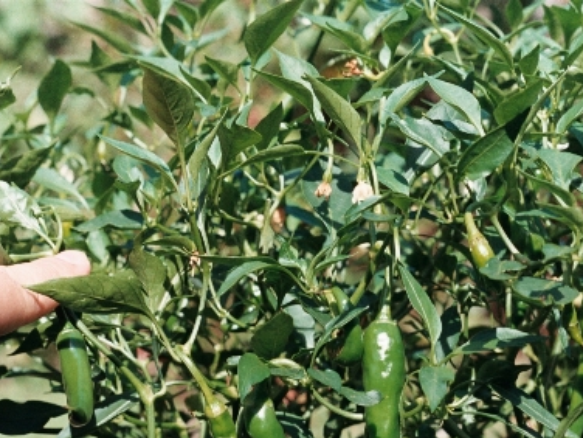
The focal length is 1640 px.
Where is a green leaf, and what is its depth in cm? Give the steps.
Pixel: (96, 292)
Edge pixels: (30, 288), (143, 294)
Size in pixels = √((143 − 30)² + (294 − 288)²) = 113 px
Real size ≈ 4.9 cm
Depth = focal length × real size / size in pixels = 1640 × 4.9 / 113 = 71.1 cm
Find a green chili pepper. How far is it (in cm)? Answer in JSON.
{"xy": [385, 410], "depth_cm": 73.6}
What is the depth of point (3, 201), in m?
0.78
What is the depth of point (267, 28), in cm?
77.3
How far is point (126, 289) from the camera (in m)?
0.71
